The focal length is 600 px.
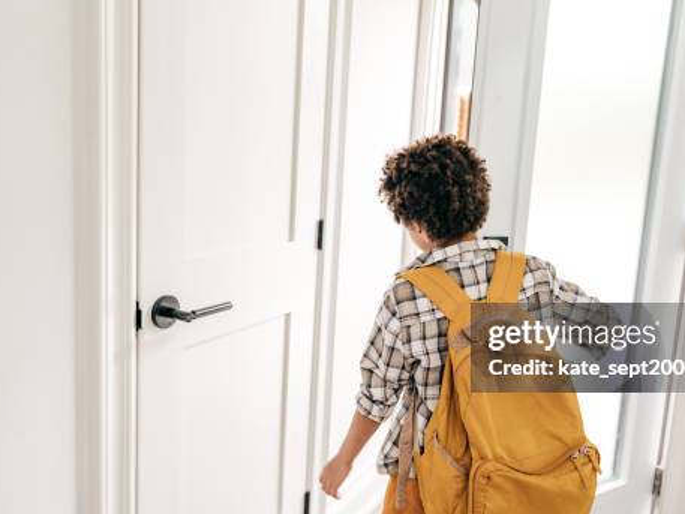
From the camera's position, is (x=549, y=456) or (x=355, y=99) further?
(x=355, y=99)

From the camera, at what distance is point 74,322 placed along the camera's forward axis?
1015 mm

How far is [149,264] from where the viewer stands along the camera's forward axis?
3.68ft

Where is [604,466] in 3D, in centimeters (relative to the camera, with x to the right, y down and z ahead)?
(84, 67, 187)

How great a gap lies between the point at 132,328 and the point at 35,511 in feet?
1.03

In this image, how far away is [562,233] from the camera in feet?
4.99

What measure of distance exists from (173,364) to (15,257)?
1.32 feet

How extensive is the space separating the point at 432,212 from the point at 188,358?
0.59 m

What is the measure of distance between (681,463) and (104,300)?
5.79ft

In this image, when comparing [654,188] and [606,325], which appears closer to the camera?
[606,325]

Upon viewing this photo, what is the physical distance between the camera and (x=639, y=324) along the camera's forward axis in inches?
72.0

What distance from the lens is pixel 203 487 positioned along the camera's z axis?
1.37 meters

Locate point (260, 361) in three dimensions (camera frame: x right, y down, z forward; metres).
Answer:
(-0.20, 0.25, 1.48)

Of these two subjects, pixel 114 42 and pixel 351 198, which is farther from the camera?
pixel 351 198

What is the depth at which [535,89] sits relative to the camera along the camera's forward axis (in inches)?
47.5

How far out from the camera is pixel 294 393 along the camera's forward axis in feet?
5.35

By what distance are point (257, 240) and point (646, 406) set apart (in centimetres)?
135

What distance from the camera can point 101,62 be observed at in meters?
0.96

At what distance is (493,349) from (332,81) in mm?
903

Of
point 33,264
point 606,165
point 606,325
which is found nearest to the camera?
point 33,264

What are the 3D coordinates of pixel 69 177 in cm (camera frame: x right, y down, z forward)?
(-43, -13, 97)

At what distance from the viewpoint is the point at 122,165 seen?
41.1 inches

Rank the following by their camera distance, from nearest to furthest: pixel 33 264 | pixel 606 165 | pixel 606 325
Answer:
pixel 33 264
pixel 606 325
pixel 606 165
